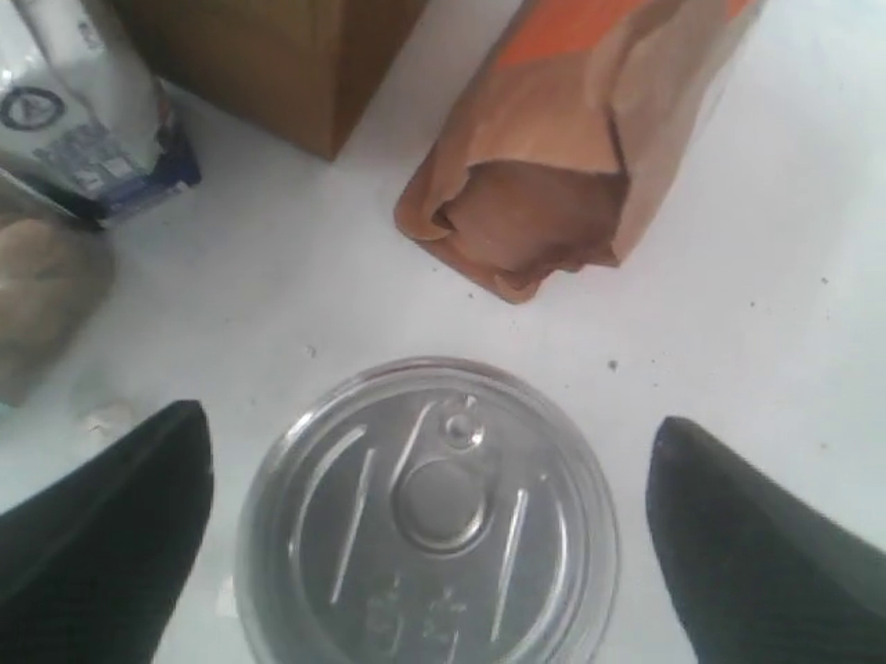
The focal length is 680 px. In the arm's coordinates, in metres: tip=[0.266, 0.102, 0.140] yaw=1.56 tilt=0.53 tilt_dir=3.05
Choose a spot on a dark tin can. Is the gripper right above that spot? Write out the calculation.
Dark tin can: pixel (431, 513)
Where the gripper would land: (432, 478)
Offset right in the picture ~ 0.000 m
Offset up in the picture ~ -0.007 m
Picture right, in the arm's axes = (cos(yaw), sin(yaw)) = (cos(1.56), sin(1.56)) = (0.011, 1.000)
Picture up, in the arm's axes = (-sin(yaw), cos(yaw)) = (-1.000, 0.011)
Move = offset right * picture right + offset up * picture up = 0.000 * (0.011, 1.000) + (-0.007) * (-1.000, 0.011) = (0.007, 0.000) m
New position = tip + move = (0.266, 0.102) + (0.007, 0.000) = (0.273, 0.102) m
Distance to move = sqrt(0.007**2 + 0.000**2) = 0.007 m
Lined up (within 0.02 m)? 0.007 < 0.02, so yes
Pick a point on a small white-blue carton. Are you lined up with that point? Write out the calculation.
Small white-blue carton: pixel (97, 123)
Where the gripper would land: (432, 478)
Offset right in the picture ~ -0.089 m
Offset up in the picture ~ 0.088 m
Picture right, in the arm's axes = (cos(yaw), sin(yaw)) = (cos(1.56), sin(1.56)) = (0.011, 1.000)
Picture up, in the arm's axes = (-sin(yaw), cos(yaw)) = (-1.000, 0.011)
Move = offset right * picture right + offset up * picture up = -0.089 * (0.011, 1.000) + 0.088 * (-1.000, 0.011) = (-0.089, -0.088) m
New position = tip + move = (0.266, 0.102) + (-0.089, -0.088) = (0.177, 0.014) m
Distance to move = sqrt((-0.089)**2 + (-0.088)**2) = 0.125 m
Lined up (within 0.02 m)? 0.125 >= 0.02, so no
